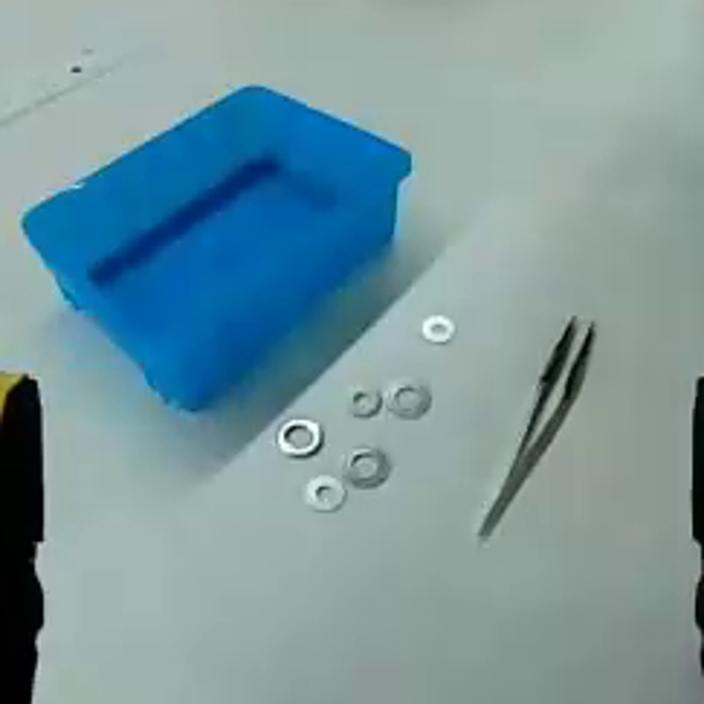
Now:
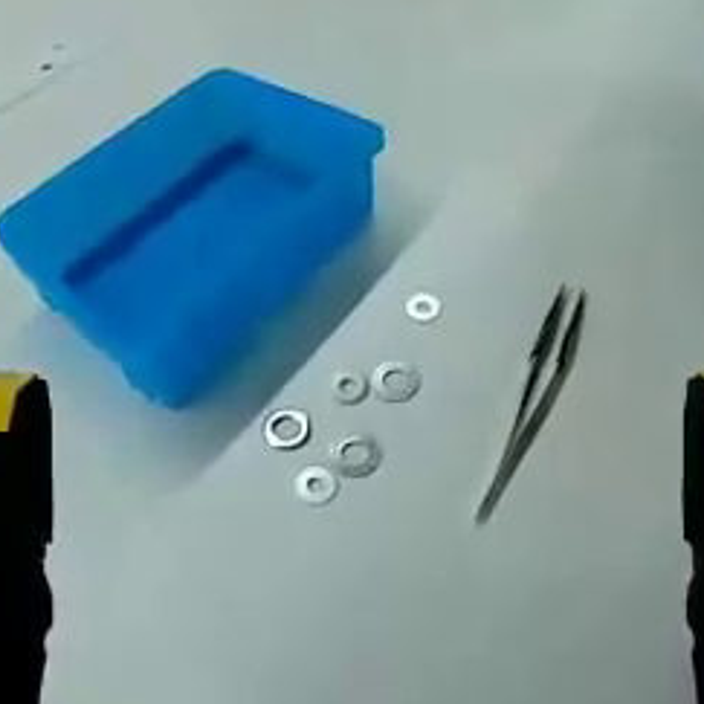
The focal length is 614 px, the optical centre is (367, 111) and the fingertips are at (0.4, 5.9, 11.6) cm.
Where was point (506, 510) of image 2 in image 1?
[508, 527]
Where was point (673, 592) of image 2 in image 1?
[679, 600]
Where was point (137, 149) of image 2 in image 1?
[167, 157]
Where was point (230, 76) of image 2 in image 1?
[262, 93]
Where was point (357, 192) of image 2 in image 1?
[380, 215]
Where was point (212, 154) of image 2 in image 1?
[241, 168]
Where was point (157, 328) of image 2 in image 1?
[179, 332]
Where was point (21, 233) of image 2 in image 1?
[48, 230]
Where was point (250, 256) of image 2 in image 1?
[277, 270]
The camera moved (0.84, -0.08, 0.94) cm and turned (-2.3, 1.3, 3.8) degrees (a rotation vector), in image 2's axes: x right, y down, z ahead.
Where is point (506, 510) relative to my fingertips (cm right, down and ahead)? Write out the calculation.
In image 1: (508, 527)
Lens distortion: too large to triangulate
Depth by eye ≈ 19.1 cm
Right of the camera ≈ 5.2 cm
Down from the camera ≈ 15.0 cm
From the fingertips = (right, down, depth) − fingertips = (5.2, 15.0, 19.1) − (0.4, 5.9, 11.6) = (4.8, 9.1, 7.5) cm
Between the fingers? no
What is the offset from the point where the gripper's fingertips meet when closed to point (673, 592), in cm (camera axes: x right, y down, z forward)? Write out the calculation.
In image 1: (679, 600)
Lens distortion: too large to triangulate
Depth by eye ≈ 15.1 cm
Right of the camera ≈ 11.2 cm
Down from the camera ≈ 17.6 cm
From the fingertips = (right, down, depth) − fingertips = (11.2, 17.6, 15.1) − (0.4, 5.9, 11.6) = (10.8, 11.7, 3.5) cm
Between the fingers? no
